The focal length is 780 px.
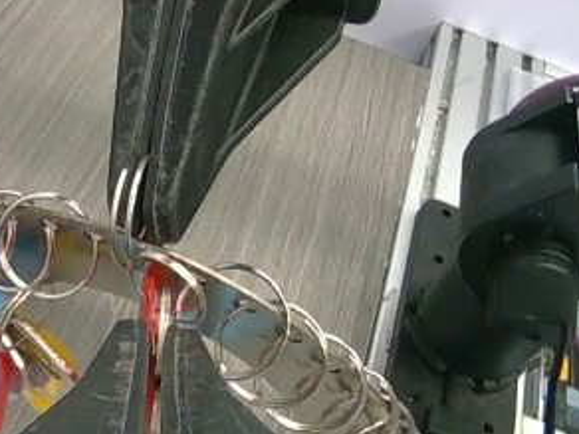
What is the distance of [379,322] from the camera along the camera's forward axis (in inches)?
17.75

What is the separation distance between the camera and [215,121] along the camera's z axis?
0.153m

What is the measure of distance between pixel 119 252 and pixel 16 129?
0.327 m

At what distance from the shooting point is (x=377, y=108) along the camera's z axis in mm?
577

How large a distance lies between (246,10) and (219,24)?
1.8 centimetres

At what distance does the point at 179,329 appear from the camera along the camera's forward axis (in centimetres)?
13.7

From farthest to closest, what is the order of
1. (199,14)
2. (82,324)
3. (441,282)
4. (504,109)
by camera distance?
(504,109), (441,282), (82,324), (199,14)

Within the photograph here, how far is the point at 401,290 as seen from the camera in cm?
47.2

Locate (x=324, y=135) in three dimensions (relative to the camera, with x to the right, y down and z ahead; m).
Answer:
(0.022, -0.055, 0.540)

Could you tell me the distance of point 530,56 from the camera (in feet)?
2.228

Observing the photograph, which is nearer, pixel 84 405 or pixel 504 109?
pixel 84 405

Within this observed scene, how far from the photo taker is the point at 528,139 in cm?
35.9

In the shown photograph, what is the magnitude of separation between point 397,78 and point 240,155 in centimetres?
16.6

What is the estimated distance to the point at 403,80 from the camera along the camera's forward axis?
60.8 centimetres

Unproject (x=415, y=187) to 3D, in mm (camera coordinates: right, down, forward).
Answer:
(81, -19, 534)

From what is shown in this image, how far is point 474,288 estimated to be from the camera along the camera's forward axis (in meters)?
0.372

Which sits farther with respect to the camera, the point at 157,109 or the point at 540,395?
the point at 540,395

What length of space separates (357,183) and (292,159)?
0.045 metres

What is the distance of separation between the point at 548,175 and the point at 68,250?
0.230 meters

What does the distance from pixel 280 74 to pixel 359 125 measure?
379 mm

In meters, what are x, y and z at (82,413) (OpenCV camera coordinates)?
(-0.026, 0.024, 0.093)

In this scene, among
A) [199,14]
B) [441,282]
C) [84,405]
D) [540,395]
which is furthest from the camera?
[540,395]

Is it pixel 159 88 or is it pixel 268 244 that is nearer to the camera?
pixel 159 88
